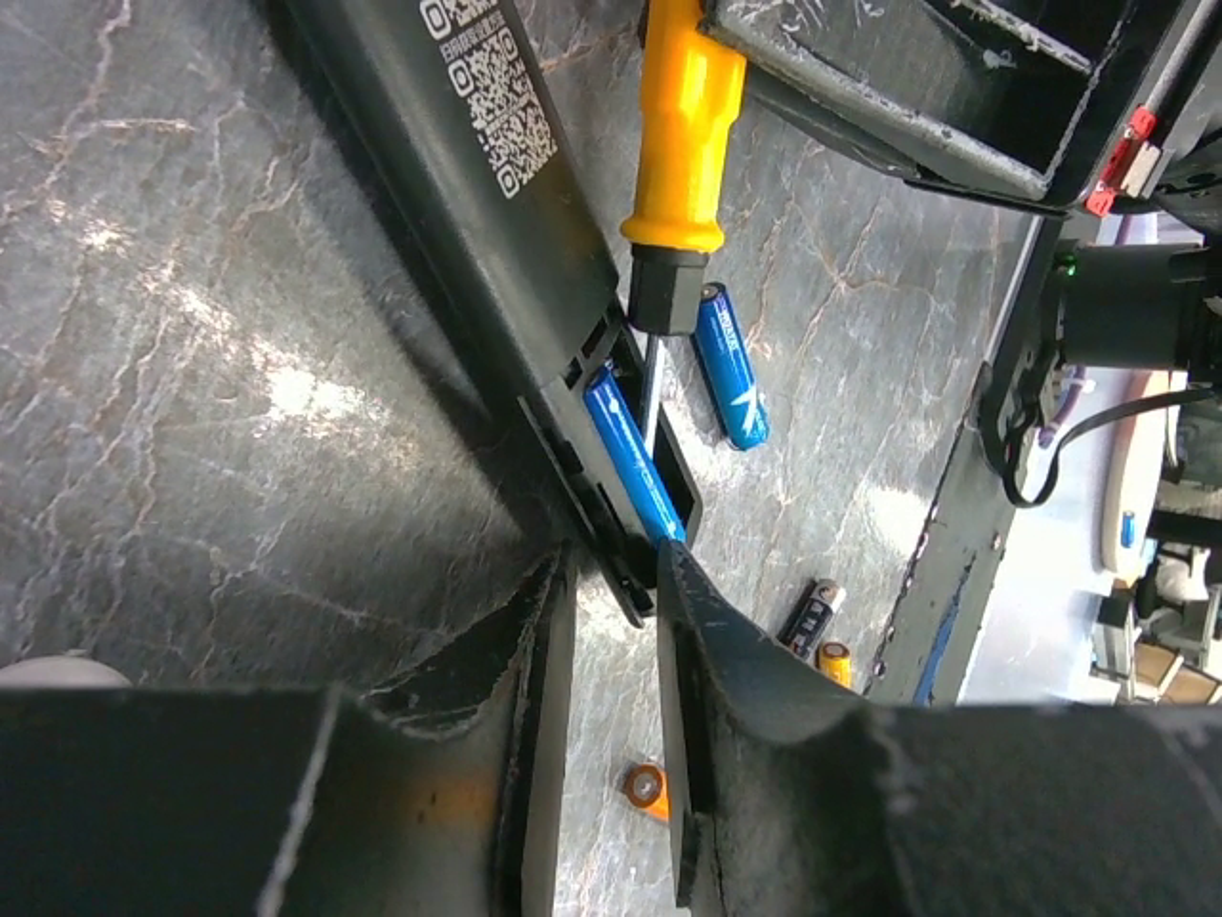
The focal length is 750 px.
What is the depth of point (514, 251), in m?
0.110
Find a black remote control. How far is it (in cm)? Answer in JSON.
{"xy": [457, 182], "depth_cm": 9.9}
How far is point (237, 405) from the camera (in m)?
0.102
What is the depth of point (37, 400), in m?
0.085
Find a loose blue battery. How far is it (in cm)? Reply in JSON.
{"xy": [730, 365], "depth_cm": 17.6}
